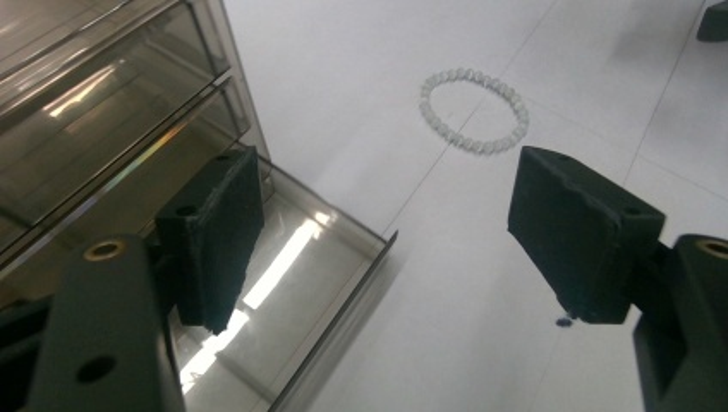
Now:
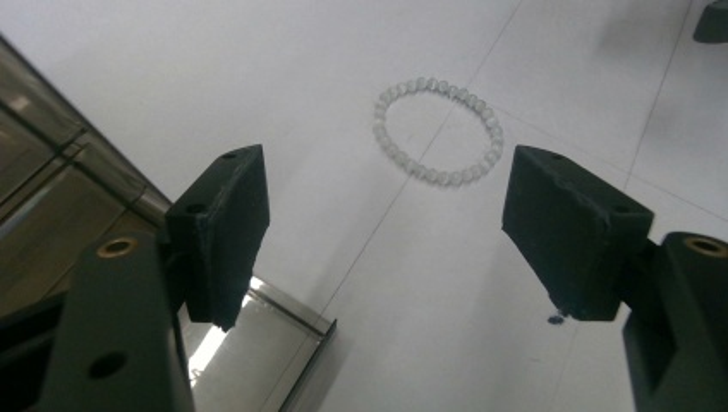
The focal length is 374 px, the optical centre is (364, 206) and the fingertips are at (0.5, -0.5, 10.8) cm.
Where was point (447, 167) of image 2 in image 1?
[481, 137]
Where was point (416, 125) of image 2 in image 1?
[455, 105]
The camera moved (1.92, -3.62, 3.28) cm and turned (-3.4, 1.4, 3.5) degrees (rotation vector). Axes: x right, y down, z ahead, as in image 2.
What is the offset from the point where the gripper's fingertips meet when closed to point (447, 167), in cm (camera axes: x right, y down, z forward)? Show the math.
Match in image 1: (481, 137)
Lens distortion: small
Corrected for the turn = (481, 137) rotated by (3.4, -1.4, -3.5) degrees = (467, 108)
Disparity in y = 108 - 167 = -59 px
Pixels from centre = 108 - 206 = -98 px
Depth = (focal length · move down - pixels from centre · move ahead) / disparity = (374 · (-3.62) - (-98) · 3.28) / (-59) = (-1353.88 - (-321.44)) / (-59) = -1032.44 / (-59) = 17.5 cm
Right of the camera = (x - centre x) · depth / focal length = (447 - 364) · 17.5 / 374 = 3.9 cm
Down from the camera = (y - centre y) · depth / focal length = (167 - 206) · 17.5 / 374 = -1.8 cm
Offset = (right, down, depth) - fingertips = (3.9, -1.8, 17.5) - (0.5, -0.5, 10.8) = (3.4, -1.3, 6.7) cm
Between the fingers? no
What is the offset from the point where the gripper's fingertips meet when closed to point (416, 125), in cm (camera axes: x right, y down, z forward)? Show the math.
Match in image 1: (455, 105)
Lens distortion: small
Corrected for the turn = (455, 105) rotated by (3.4, -1.4, -3.5) degrees = (440, 76)
Disparity in y = 76 - 125 = -49 px
Pixels from centre = 76 - 206 = -130 px
Depth = (focal length · move down - pixels from centre · move ahead) / disparity = (374 · (-3.62) - (-130) · 3.28) / (-49) = (-1353.88 - (-426.4)) / (-49) = -927.48 / (-49) = 18.9 cm
Right of the camera = (x - centre x) · depth / focal length = (416 - 364) · 18.9 / 374 = 2.6 cm
Down from the camera = (y - centre y) · depth / focal length = (125 - 206) · 18.9 / 374 = -4.1 cm
Offset = (right, down, depth) - fingertips = (2.6, -4.1, 18.9) - (0.5, -0.5, 10.8) = (2.1, -3.6, 8.1) cm
Between the fingers? no
